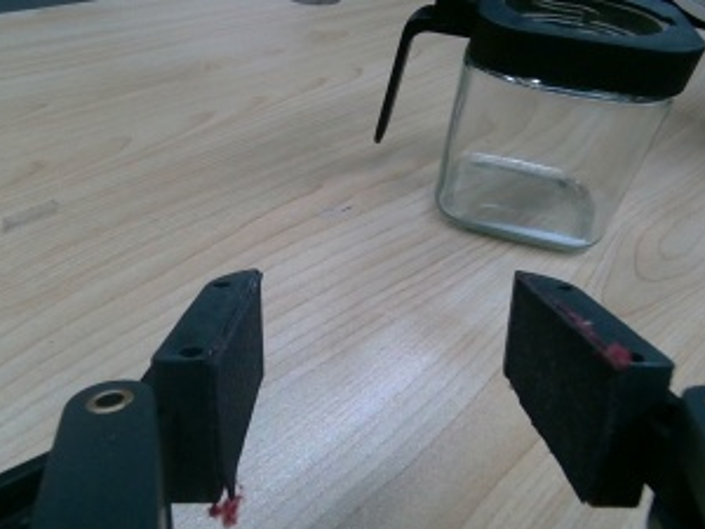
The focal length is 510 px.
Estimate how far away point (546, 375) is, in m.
0.086
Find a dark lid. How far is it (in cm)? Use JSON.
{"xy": [607, 45], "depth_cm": 15.6}
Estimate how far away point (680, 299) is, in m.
0.194
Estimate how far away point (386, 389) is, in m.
0.156
